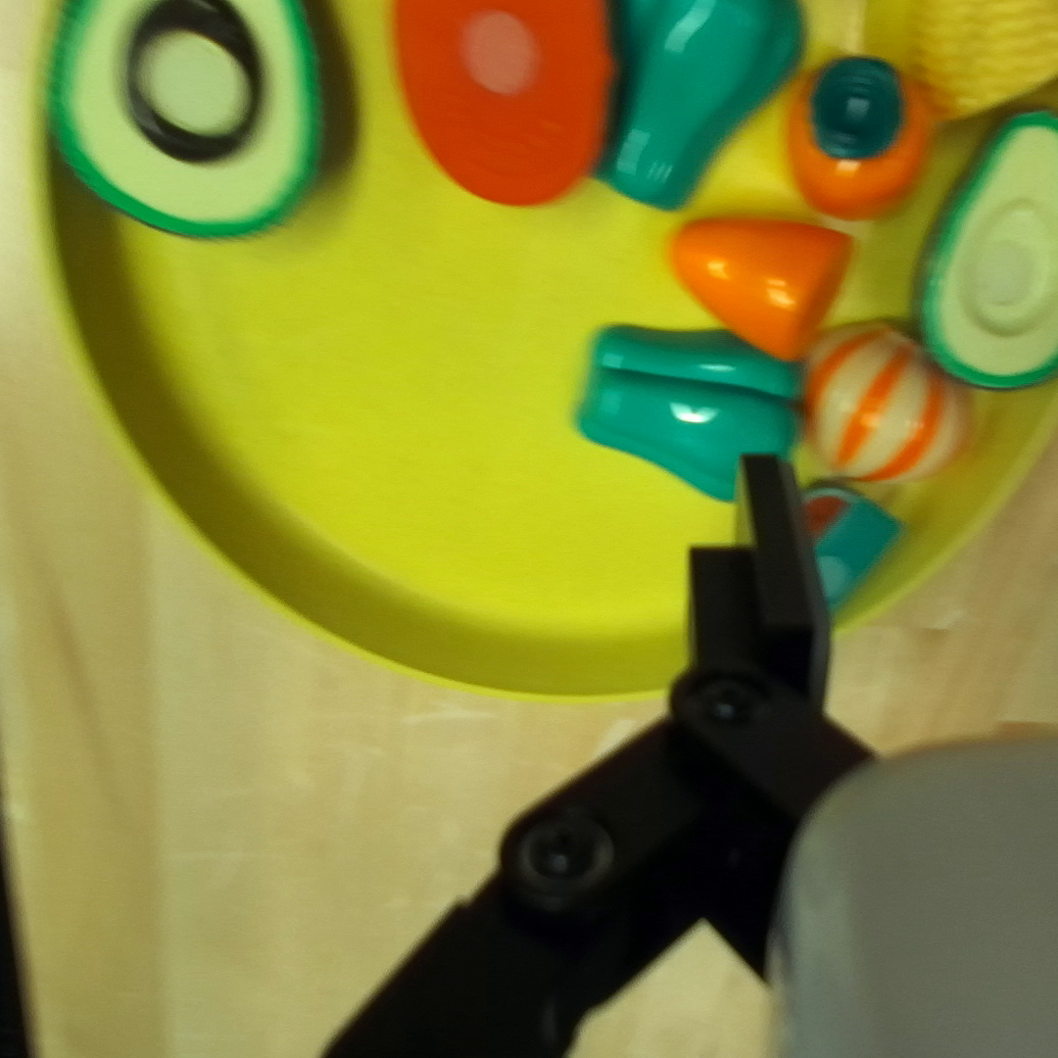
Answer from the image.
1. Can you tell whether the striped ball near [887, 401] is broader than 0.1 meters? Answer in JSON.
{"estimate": false}
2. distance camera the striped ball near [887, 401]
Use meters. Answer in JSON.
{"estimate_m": 0.269}
